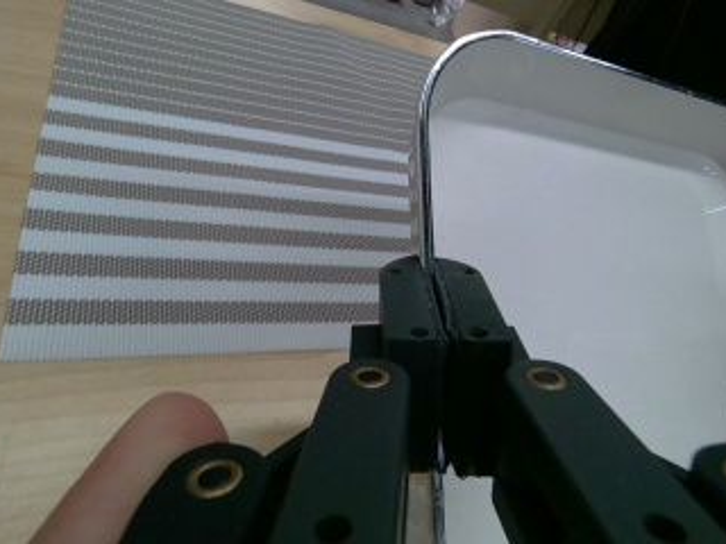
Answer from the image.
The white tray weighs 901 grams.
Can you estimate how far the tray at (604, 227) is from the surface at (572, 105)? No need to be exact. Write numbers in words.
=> two inches
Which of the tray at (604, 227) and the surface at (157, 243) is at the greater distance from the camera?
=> the surface at (157, 243)
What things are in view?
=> A striped placemat, a white tray, a black gripper, a fingertip and a wooden surface
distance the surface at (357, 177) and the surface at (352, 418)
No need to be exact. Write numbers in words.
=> ten inches
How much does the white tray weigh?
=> 901 grams
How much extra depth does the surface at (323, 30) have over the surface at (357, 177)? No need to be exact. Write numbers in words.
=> four inches
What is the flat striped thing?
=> A woven placemat
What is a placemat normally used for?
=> Protecting the table under dishes
